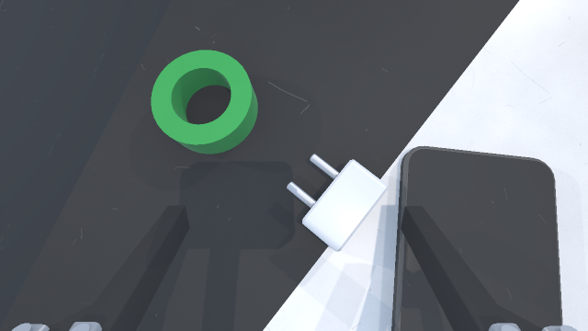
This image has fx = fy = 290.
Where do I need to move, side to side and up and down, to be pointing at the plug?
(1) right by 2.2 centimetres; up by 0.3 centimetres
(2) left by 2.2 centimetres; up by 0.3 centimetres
(1) right by 2.2 centimetres; up by 0.3 centimetres
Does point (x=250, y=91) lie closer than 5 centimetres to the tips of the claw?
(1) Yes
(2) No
(2) No
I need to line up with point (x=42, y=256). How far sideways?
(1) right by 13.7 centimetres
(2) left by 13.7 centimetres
(2) left by 13.7 centimetres
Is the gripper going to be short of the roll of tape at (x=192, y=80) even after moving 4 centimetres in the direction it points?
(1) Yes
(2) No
(1) Yes
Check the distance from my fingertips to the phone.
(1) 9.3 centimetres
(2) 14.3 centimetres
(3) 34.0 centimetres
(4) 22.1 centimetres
(1) 9.3 centimetres
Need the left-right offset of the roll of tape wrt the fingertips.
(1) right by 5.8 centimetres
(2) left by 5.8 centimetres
(2) left by 5.8 centimetres
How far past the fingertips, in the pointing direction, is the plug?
0.7 centimetres
